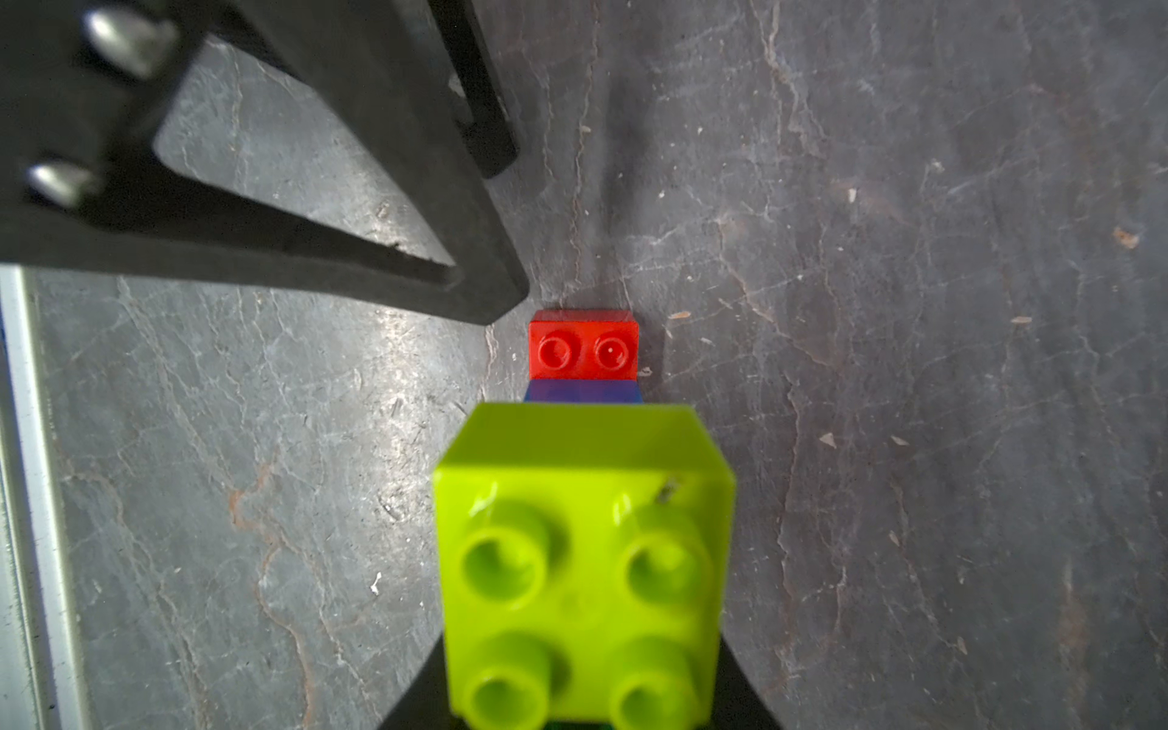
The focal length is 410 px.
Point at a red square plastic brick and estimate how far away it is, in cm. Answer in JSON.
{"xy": [581, 343], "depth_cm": 12.0}
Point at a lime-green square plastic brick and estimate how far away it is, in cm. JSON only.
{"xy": [586, 497], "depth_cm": 5.2}
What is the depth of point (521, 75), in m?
0.131
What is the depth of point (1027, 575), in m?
0.146
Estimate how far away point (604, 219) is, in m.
0.135
